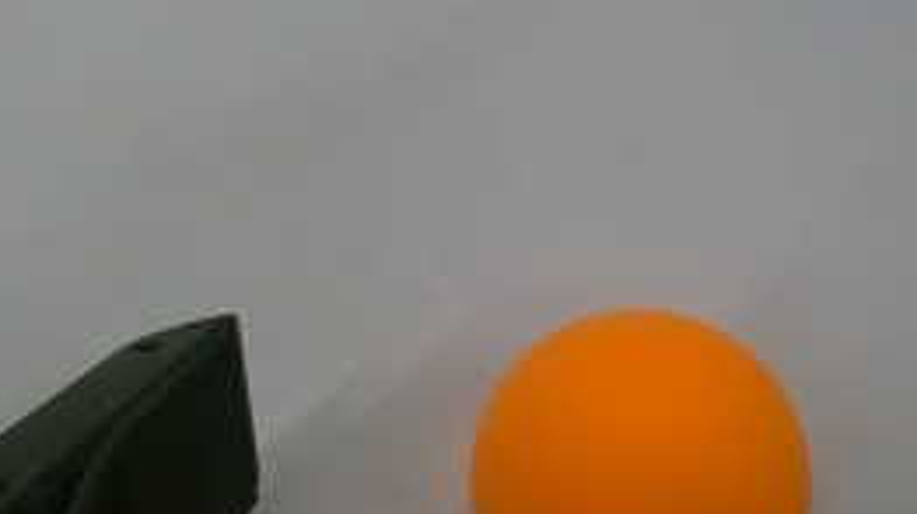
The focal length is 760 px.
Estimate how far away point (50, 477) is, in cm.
5.9
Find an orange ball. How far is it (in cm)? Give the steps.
Position in the image: (642, 456)
Opposite edges: (474, 480), (806, 480)
Apparent size = 806 - 474 = 332 px
Real size ~ 3.7 cm
Depth = focal length * real size / apparent size = 760 * 3.7 / 332 = 8.5 cm
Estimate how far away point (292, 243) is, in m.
0.124
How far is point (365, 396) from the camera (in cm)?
11.3
